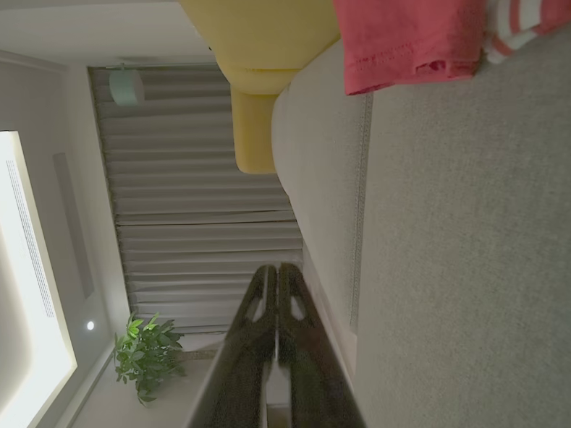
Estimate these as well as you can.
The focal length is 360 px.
From where the picture was taken, point 43,399 is about 2.76 metres away.
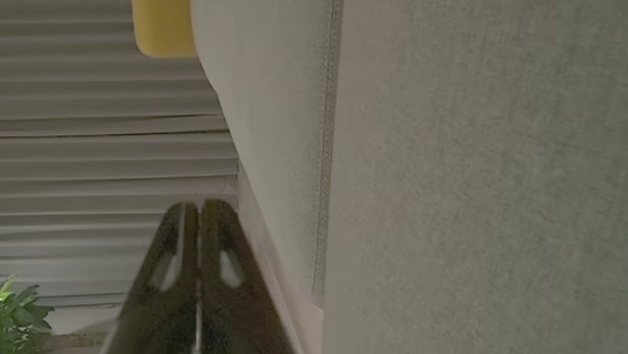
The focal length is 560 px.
From where the picture was taken, point 384,59 is about 0.30 metres away.
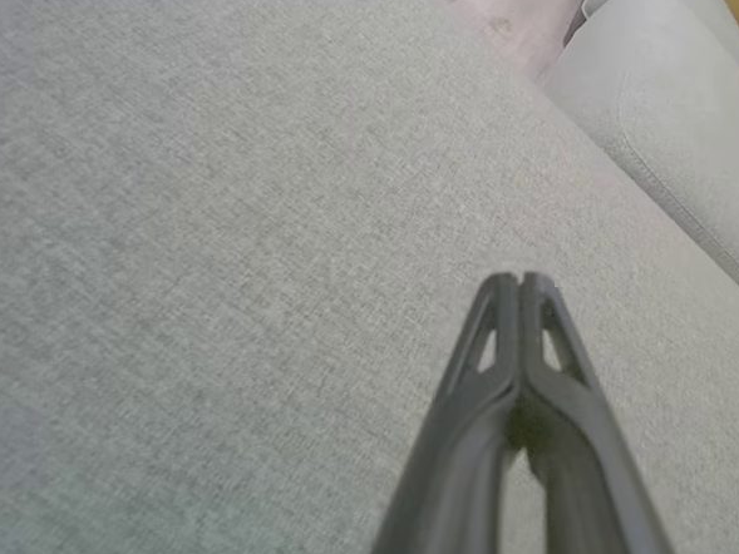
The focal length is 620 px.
From where the picture was taken, point 181,533 is about 0.14 metres away.
